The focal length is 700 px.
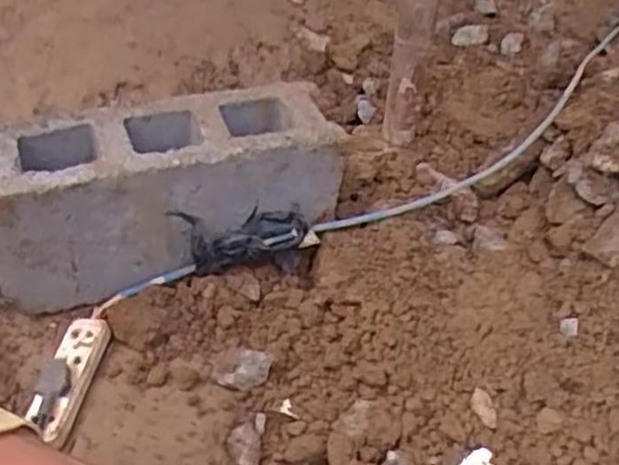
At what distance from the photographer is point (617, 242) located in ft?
2.422

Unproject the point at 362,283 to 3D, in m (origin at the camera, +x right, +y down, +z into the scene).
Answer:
(0.061, 0.058, 0.797)

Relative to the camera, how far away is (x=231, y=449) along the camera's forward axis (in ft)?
2.283

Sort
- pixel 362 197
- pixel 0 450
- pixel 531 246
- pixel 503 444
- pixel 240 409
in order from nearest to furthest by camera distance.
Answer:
1. pixel 0 450
2. pixel 503 444
3. pixel 240 409
4. pixel 531 246
5. pixel 362 197

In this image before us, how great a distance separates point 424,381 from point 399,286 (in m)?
0.110

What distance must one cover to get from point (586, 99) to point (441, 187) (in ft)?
0.695

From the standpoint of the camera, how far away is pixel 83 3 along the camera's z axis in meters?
1.262

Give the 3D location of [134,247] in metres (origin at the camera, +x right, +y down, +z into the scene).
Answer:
(-0.198, 0.016, 0.804)

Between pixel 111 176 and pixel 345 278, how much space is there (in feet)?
0.923

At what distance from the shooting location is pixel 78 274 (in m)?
0.798

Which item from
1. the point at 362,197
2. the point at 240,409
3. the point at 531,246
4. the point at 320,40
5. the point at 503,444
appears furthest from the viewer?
the point at 320,40

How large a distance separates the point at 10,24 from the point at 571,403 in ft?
3.403

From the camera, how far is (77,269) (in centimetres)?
79.3

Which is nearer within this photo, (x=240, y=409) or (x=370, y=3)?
(x=240, y=409)

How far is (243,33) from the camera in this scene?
4.056 ft

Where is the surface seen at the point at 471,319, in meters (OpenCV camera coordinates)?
(0.180, 0.096, 0.768)

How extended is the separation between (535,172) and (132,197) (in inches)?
19.97

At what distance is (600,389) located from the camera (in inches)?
26.08

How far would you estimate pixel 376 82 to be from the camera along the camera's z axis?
3.730ft

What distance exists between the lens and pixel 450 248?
2.785ft

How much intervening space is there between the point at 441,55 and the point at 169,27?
1.520 feet

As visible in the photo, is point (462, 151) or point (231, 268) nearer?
point (231, 268)
